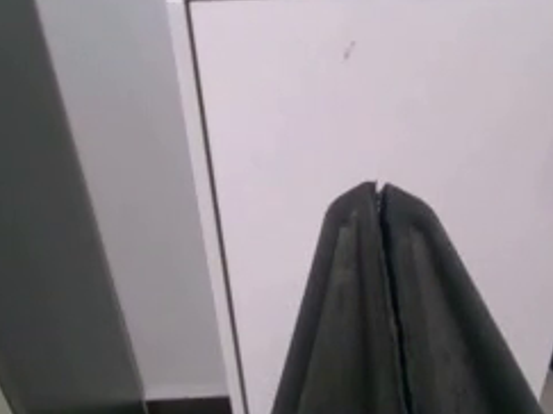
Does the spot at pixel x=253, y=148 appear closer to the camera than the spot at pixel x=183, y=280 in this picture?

yes

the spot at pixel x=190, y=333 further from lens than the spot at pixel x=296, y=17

yes

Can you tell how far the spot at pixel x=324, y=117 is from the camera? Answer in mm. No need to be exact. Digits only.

441

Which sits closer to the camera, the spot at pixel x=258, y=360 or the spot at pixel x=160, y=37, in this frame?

spot at pixel x=258, y=360

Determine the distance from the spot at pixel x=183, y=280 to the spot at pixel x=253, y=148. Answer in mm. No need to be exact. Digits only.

462

